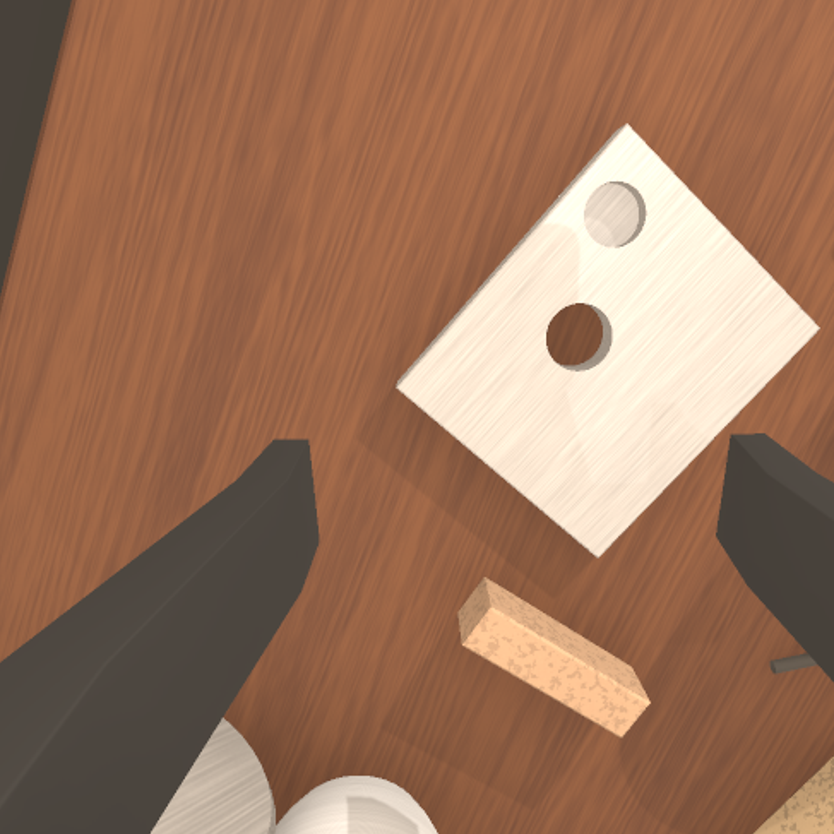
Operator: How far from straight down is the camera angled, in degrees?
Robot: 12
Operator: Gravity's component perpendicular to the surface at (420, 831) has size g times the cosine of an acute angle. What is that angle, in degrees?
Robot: 79
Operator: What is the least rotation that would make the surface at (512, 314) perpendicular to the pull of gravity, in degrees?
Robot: 0
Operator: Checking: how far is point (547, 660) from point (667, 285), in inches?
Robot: 4.4
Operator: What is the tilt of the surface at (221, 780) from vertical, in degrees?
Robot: 0
